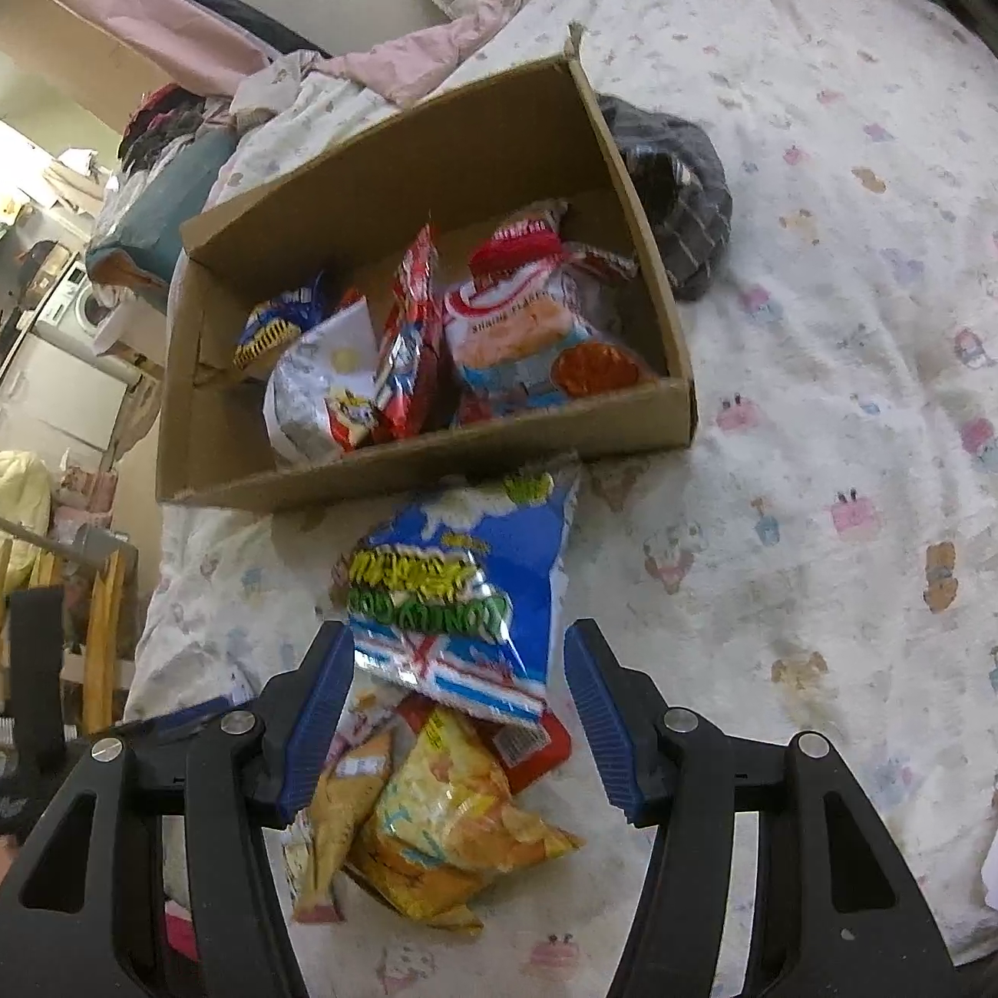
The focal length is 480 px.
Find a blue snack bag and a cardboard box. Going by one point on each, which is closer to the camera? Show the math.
Blue snack bag: at (454, 597), depth ≈ 16.5 cm
Cardboard box: at (517, 137), depth ≈ 19.5 cm
Compare the depths: 16.5 < 19.5
Closer: blue snack bag
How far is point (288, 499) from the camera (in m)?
0.251
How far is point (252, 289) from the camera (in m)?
0.312
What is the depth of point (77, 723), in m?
1.121
